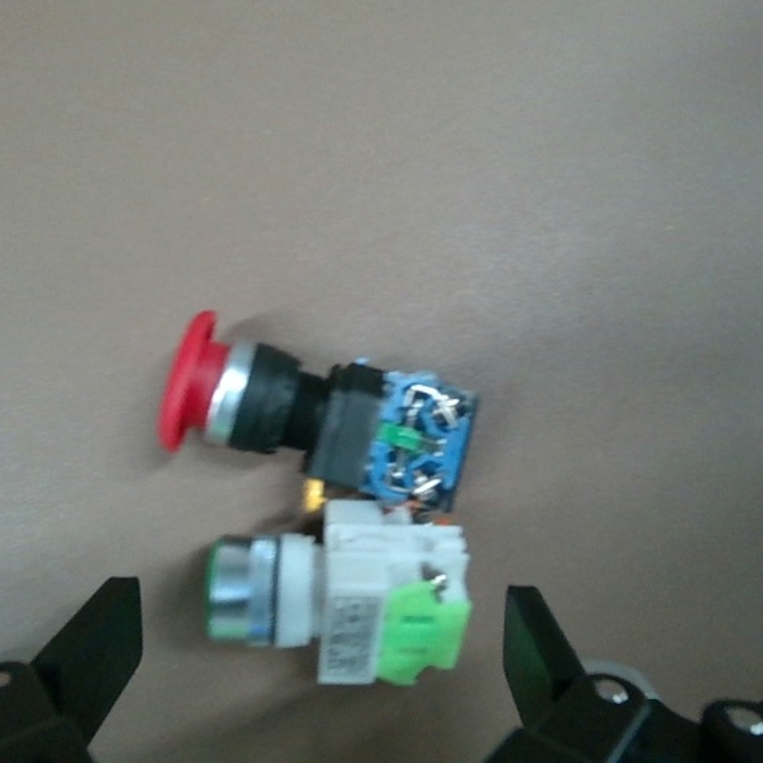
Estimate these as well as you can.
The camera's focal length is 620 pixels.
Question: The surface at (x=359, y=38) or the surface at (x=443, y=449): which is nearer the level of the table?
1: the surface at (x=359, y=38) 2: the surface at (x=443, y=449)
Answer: 1: the surface at (x=359, y=38)

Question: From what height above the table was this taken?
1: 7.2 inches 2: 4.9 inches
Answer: 1: 7.2 inches

